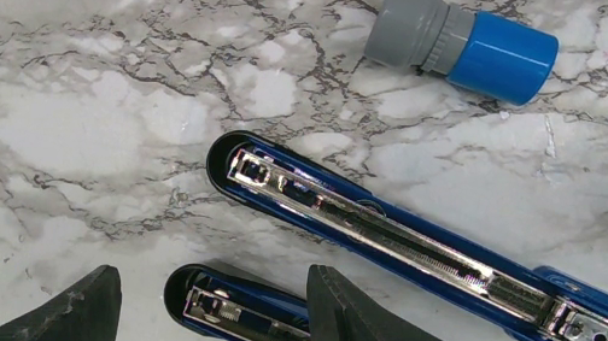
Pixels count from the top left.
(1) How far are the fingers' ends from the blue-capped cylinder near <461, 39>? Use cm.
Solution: 12.4 cm
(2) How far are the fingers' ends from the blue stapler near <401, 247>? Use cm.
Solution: 8.5 cm
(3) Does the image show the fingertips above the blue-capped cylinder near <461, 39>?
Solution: no
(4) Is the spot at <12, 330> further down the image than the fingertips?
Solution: yes
